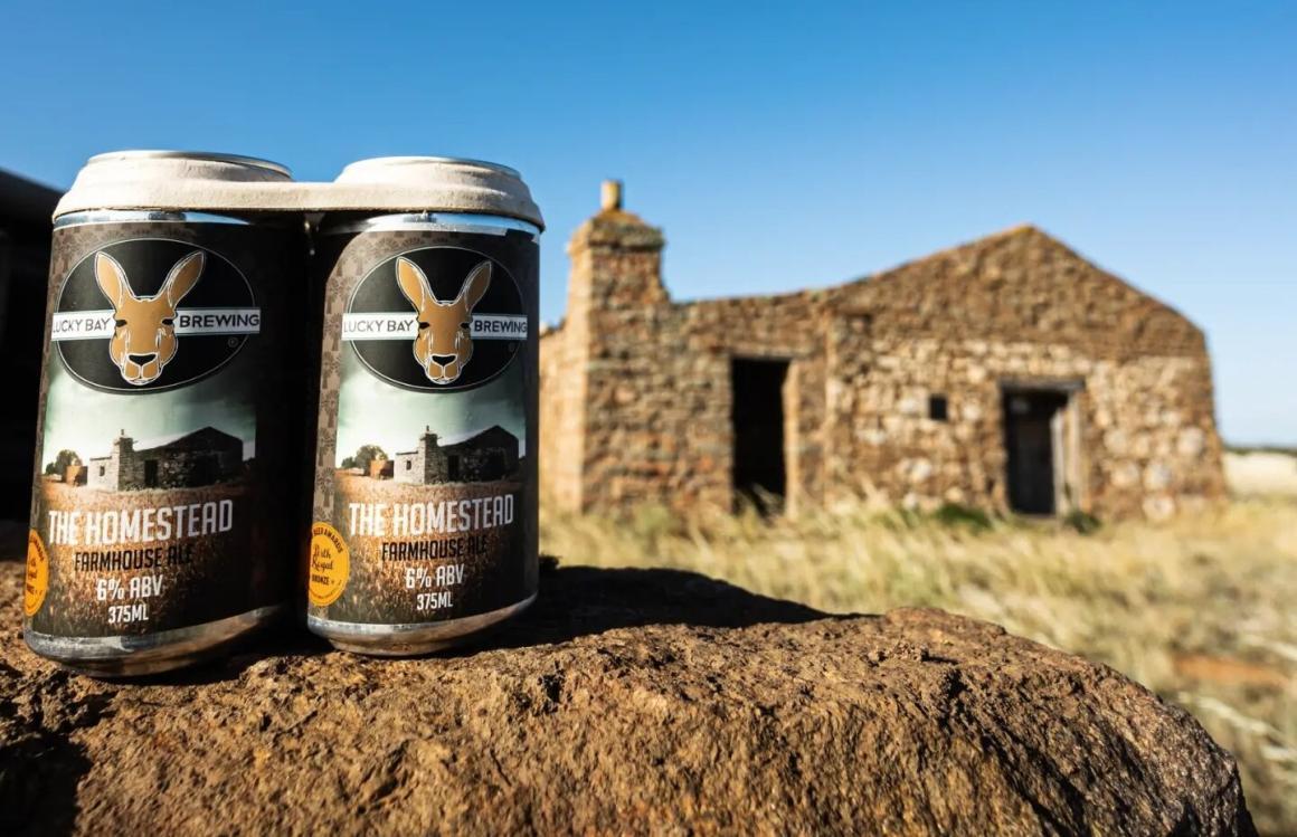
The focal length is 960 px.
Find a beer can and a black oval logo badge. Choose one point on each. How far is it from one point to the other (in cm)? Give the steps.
Beer can: pixel (163, 424), depth ≈ 24.2 cm
Black oval logo badge: pixel (152, 316), depth ≈ 24.2 cm
Difference in the image plane ≈ 2.7 cm
Depth difference = 24.2 − 24.2 = 0.0 cm
Distance = √(difference in the image plane² + depth difference²) = √(2.7² + 0.0²) = 2.7 cm
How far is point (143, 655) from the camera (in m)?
0.240
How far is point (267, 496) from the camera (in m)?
0.259
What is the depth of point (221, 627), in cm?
24.8
